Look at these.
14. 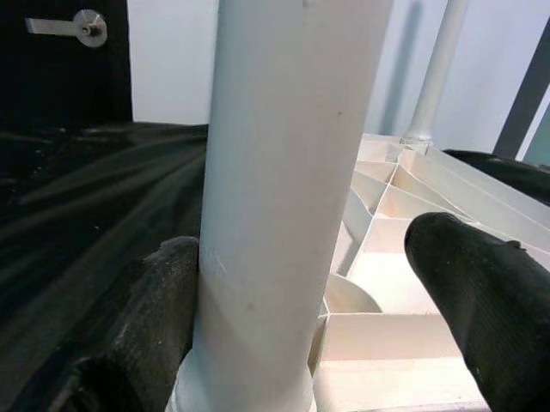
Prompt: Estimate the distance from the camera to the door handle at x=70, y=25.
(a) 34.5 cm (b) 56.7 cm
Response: b

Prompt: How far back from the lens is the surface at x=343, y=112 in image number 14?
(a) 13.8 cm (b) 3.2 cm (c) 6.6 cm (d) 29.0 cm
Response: c

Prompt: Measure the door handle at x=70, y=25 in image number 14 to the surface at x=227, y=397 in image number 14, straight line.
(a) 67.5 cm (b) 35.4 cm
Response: a

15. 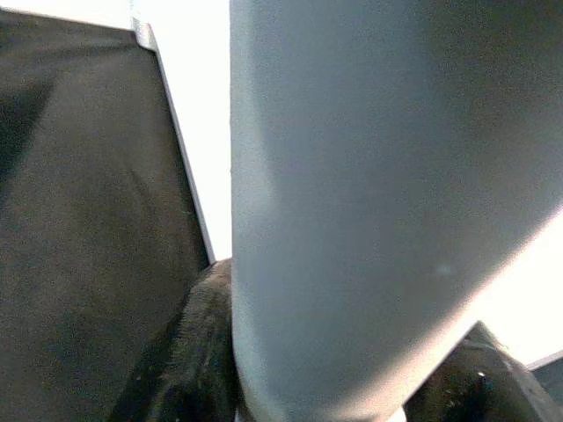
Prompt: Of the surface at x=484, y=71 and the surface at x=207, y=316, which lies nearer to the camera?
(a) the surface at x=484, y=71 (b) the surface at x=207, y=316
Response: a

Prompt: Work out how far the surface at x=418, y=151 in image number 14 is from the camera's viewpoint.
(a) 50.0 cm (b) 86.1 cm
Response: a

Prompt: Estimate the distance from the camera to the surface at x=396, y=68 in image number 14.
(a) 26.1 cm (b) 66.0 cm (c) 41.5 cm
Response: b

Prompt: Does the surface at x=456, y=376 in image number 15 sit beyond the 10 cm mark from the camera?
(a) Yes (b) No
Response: b

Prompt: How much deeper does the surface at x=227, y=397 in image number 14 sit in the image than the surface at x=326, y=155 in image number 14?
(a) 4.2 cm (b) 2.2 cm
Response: b

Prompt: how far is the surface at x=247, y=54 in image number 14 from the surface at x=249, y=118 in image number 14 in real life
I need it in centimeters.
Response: 1.2 cm

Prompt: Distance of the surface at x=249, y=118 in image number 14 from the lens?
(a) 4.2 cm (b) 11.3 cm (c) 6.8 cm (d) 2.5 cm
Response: c

